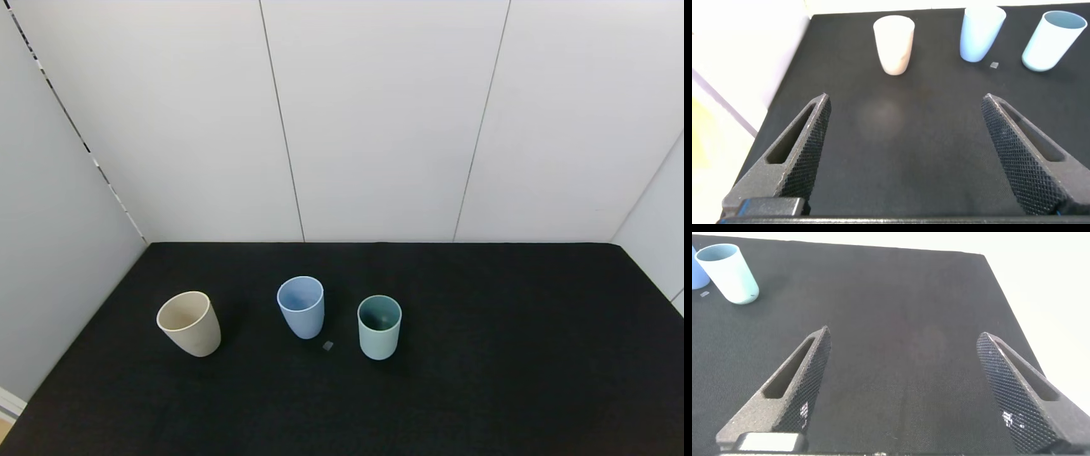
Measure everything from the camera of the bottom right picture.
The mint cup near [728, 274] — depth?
37.8 cm
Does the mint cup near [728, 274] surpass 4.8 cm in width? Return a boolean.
true
